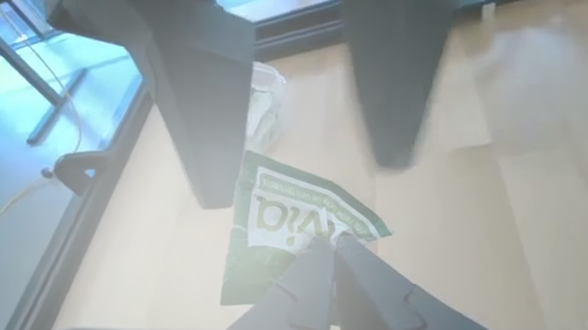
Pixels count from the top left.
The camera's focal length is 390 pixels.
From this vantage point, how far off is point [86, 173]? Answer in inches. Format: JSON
{"estimate_in": 17.4}
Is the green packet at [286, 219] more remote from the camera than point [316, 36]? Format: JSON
{"estimate": false}
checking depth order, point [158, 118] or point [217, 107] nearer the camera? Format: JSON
{"estimate": "point [217, 107]"}
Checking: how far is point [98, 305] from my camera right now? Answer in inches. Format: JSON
{"estimate_in": 13.1}
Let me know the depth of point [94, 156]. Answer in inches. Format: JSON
{"estimate_in": 16.8}
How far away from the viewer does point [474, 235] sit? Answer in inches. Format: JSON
{"estimate_in": 10.6}
